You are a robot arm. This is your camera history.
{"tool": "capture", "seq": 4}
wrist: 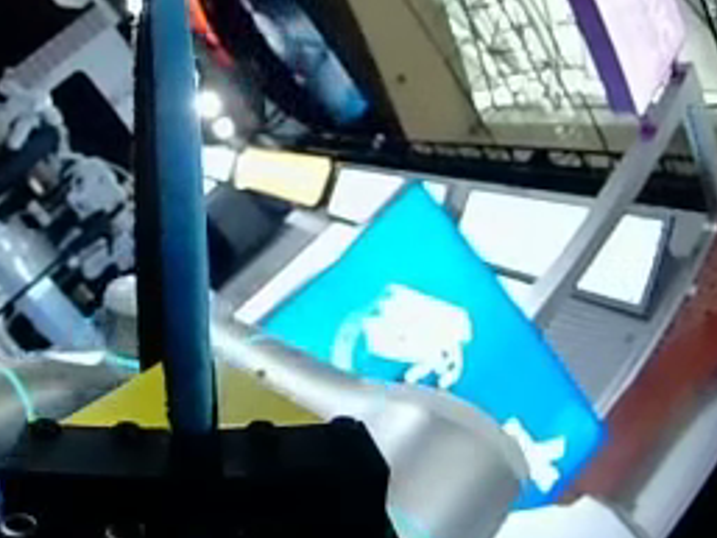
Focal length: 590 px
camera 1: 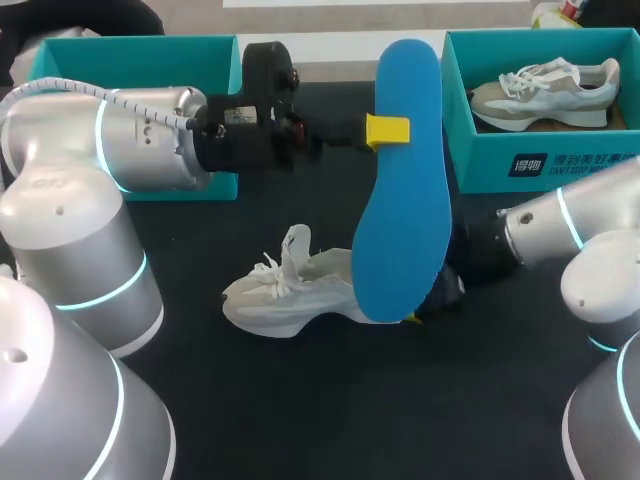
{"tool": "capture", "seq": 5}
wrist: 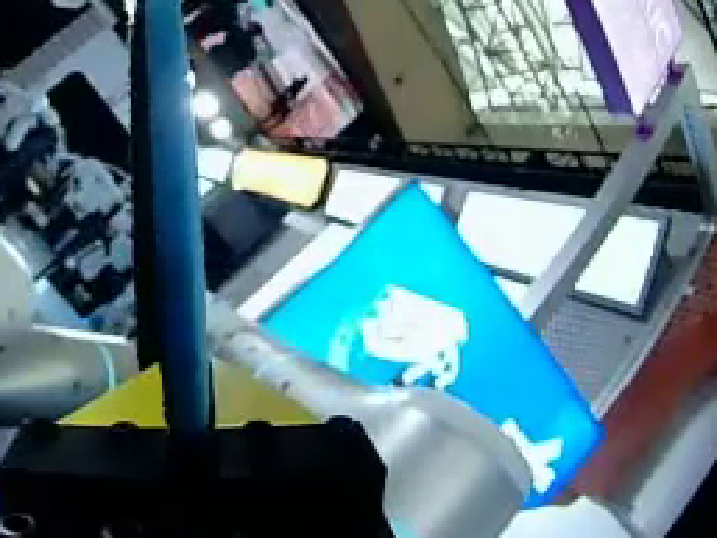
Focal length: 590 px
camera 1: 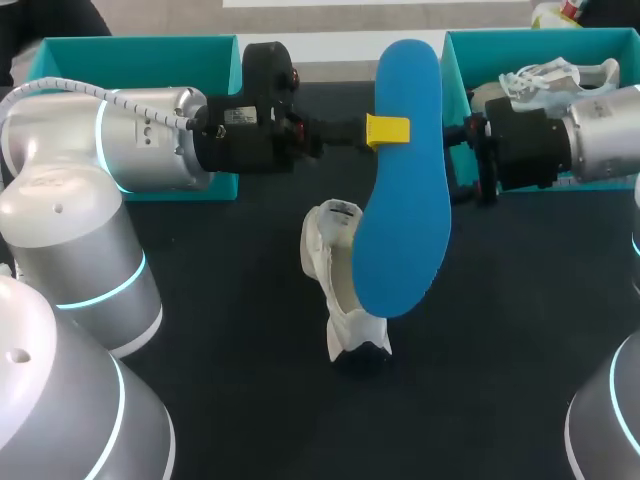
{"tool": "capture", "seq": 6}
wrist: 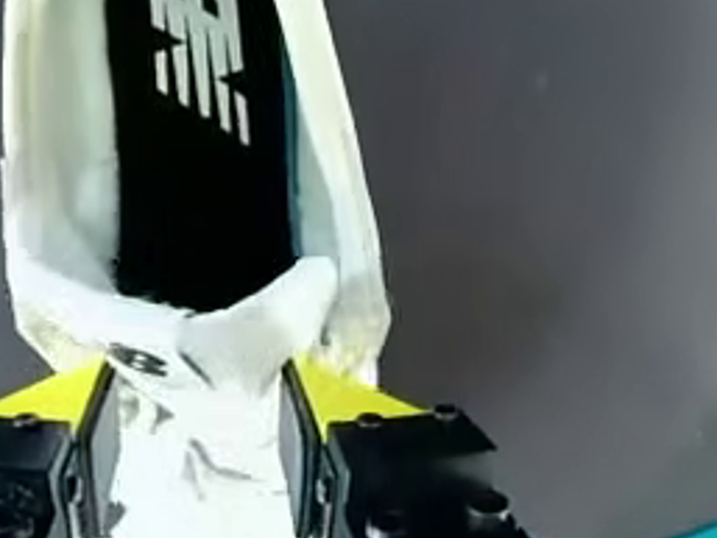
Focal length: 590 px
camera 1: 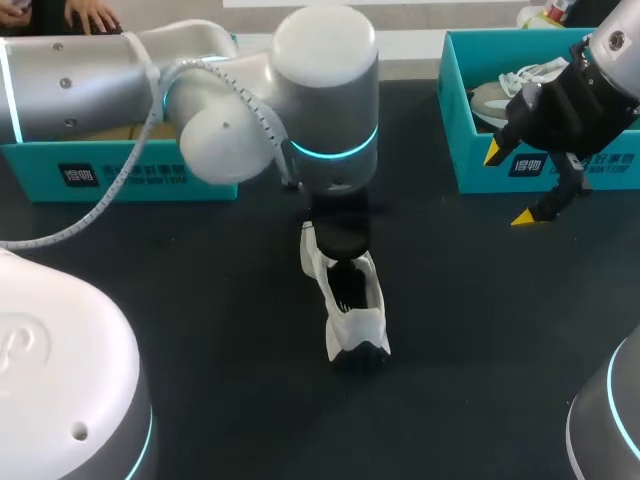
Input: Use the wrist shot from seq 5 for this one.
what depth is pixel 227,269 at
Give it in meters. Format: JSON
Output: {"value_m": 5.74}
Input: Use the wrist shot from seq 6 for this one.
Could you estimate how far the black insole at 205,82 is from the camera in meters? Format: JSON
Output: {"value_m": 0.16}
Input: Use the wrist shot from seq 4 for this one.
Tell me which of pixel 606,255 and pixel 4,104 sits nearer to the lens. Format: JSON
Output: {"value": "pixel 606,255"}
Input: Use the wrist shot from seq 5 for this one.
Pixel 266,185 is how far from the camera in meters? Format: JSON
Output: {"value_m": 6.03}
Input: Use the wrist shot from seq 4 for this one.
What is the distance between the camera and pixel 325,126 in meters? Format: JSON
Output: {"value_m": 6.80}
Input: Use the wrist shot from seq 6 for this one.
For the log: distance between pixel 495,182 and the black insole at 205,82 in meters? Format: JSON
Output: {"value_m": 0.12}
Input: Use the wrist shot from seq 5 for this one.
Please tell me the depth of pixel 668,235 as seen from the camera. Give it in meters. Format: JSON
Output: {"value_m": 3.00}
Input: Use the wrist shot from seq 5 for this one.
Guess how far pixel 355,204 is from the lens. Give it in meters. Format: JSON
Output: {"value_m": 5.50}
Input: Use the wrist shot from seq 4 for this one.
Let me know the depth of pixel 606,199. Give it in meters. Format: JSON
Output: {"value_m": 2.21}
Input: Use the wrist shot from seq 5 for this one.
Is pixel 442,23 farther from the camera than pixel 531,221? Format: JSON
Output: {"value": true}
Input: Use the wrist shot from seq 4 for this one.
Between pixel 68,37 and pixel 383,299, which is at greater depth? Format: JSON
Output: {"value": "pixel 68,37"}
